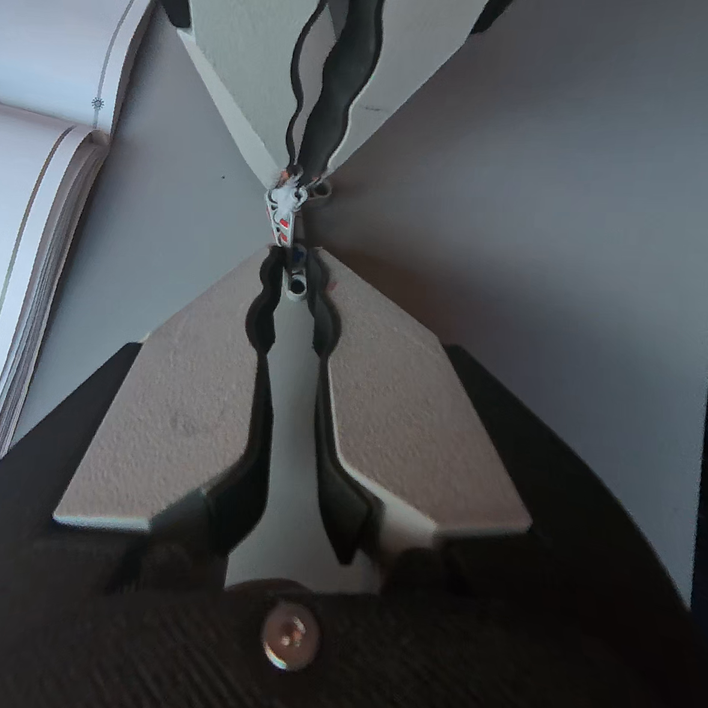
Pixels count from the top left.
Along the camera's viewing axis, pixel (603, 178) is 7.7 inches out.
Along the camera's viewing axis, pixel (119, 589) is 2.3 inches out.
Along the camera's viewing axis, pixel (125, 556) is 2.4 inches out.
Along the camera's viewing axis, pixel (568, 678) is 2.1 inches out.
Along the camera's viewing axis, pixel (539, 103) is 7.6 inches out.
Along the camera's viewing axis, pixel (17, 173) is 4.9 inches out.
